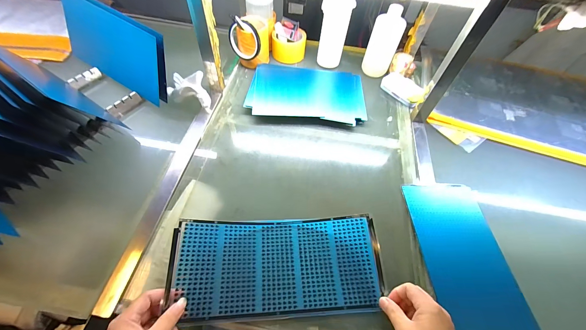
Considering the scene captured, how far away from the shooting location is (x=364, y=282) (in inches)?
15.39

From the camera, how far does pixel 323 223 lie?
43.5 cm

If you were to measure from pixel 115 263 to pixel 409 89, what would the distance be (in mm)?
711

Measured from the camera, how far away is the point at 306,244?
0.421 metres

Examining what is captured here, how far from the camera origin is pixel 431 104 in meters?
0.550

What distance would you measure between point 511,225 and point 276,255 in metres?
1.018

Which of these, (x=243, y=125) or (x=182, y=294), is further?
(x=243, y=125)

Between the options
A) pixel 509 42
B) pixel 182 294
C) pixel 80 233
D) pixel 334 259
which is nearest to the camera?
pixel 182 294

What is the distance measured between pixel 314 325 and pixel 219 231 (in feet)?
0.659

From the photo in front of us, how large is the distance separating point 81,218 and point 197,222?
242mm

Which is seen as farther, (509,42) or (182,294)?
(509,42)

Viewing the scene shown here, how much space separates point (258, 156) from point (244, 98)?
0.561 feet

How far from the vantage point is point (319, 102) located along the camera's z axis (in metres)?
0.605

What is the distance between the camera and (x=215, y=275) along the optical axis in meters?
0.375

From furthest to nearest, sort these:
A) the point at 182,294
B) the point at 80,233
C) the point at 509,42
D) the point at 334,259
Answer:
1. the point at 509,42
2. the point at 80,233
3. the point at 334,259
4. the point at 182,294

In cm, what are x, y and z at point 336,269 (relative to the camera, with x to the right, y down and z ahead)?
(7.1, 16.9, 40.1)

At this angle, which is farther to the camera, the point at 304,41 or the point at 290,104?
the point at 304,41

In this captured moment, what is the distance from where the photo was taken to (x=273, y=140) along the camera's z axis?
54.7cm

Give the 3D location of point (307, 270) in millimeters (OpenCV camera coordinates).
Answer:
(24, 171, 401)

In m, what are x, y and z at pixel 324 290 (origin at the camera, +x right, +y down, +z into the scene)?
(0.049, 0.196, 0.386)

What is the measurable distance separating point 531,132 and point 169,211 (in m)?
0.844

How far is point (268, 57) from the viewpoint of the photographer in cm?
69.6

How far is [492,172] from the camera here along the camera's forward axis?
1.740 feet
